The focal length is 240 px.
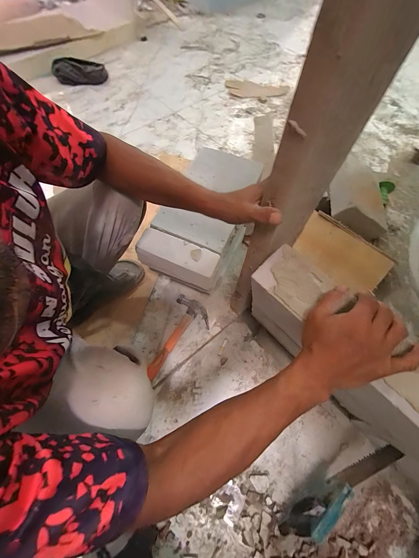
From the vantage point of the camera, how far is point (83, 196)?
434mm

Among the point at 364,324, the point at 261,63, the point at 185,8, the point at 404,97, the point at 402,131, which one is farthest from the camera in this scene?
the point at 185,8

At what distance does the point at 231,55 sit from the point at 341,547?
2142 mm

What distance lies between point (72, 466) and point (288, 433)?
20.93 inches

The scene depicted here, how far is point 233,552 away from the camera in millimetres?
493

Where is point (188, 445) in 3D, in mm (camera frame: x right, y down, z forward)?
(-24, 192, 274)

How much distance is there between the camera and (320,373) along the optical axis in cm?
27.0

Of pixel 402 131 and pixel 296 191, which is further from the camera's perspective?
pixel 402 131

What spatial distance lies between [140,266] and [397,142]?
128.2cm

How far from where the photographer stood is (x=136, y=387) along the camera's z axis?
11.78 inches

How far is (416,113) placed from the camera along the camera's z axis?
1.199 meters

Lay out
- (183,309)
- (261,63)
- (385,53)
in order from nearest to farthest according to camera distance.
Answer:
(385,53) → (183,309) → (261,63)

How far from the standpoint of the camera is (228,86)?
1280 millimetres

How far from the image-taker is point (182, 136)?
109.9cm

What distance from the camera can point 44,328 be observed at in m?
0.303

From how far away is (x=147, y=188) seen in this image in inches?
15.62

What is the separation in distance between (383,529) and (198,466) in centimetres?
56.7

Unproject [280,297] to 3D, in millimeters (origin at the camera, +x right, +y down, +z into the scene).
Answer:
(101, 27, 339)

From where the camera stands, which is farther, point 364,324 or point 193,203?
point 193,203

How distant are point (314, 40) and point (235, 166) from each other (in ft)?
1.779

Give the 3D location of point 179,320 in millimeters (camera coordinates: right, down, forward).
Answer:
(-92, 127, 720)

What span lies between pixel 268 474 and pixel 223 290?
47.3 centimetres

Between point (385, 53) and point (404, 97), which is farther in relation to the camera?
point (404, 97)
